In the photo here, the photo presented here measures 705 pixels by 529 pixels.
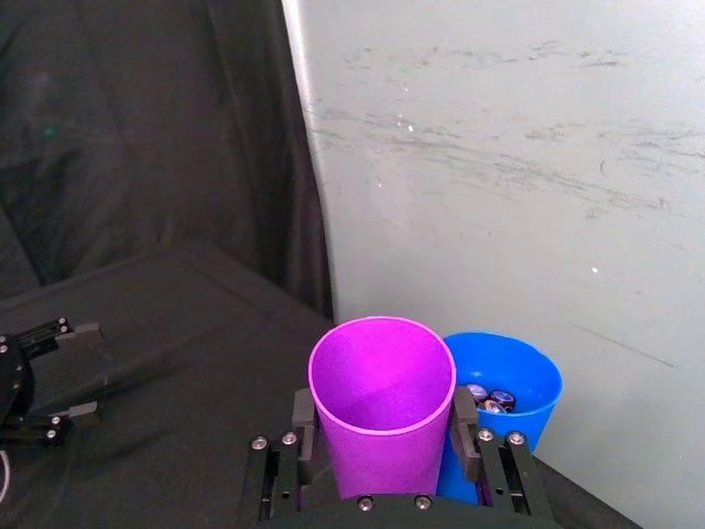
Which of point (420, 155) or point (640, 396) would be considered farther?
point (420, 155)

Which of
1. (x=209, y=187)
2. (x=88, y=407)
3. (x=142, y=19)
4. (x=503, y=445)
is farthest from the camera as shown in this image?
(x=209, y=187)

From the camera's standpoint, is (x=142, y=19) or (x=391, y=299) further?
(x=391, y=299)

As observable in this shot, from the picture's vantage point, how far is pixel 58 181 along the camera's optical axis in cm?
67.4

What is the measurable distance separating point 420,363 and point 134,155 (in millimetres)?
717

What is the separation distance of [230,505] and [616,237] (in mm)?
486

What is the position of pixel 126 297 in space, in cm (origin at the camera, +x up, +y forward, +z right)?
(-4.8, 65.0, -34.0)

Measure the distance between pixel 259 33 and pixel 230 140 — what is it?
19.6 cm

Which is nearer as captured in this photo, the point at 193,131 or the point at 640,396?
the point at 640,396

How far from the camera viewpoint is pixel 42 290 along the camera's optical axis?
694 mm

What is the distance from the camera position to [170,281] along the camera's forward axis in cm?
68.1

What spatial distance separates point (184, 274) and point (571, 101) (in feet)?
1.943

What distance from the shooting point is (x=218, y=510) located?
342 millimetres

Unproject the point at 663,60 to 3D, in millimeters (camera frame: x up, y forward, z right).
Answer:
(193, 405, 294)

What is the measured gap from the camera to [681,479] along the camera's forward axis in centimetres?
54.1

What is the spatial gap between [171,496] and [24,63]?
2.028 feet

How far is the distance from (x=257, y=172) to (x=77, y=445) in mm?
587

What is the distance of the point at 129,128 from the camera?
70.6 cm

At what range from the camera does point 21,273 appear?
2.223ft

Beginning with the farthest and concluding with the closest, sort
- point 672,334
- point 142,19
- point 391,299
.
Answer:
point 391,299 → point 142,19 → point 672,334

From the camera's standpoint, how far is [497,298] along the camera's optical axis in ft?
2.210

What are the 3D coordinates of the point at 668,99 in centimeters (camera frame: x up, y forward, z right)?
(15.9, 41.3, 30.4)

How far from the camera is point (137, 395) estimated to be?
0.464 meters
